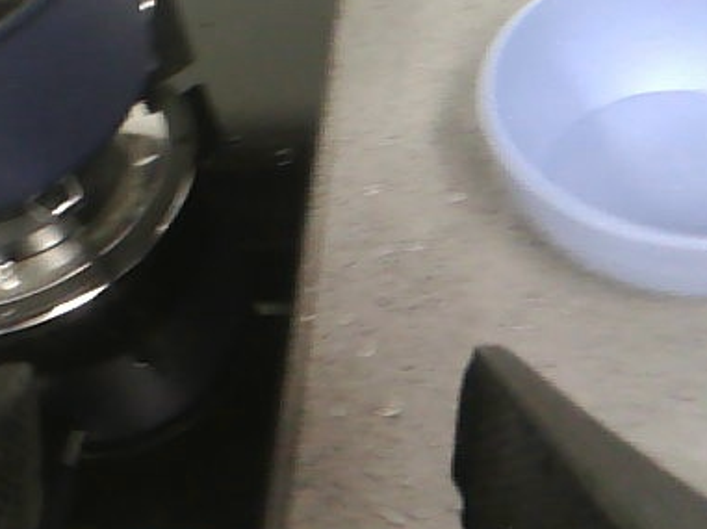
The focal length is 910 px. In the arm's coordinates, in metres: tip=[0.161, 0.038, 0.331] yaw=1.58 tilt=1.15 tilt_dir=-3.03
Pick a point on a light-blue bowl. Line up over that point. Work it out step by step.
Light-blue bowl: pixel (663, 119)
Where the gripper would land: below the picture
Error right in the picture ≈ 0.137 m
Error up in the picture ≈ 0.228 m
Picture right, in the arm's axes = (cos(yaw), sin(yaw)) = (cos(1.58), sin(1.58)) = (-0.009, 1.000)
Picture up, in the arm's axes = (-sin(yaw), cos(yaw)) = (-1.000, -0.009)
Move = error right × picture right + error up × picture up = 0.137 × (-0.009, 1.000) + 0.228 × (-1.000, -0.009) = (-0.229, 0.135) m
New position = tip + move = (0.161, 0.038) + (-0.229, 0.135) = (-0.068, 0.173) m
Distance to move = √((-0.229)² + 0.135²) = 0.266 m
Lined up to begin with (within 0.02 m)? 0.266 ≥ 0.02, so no
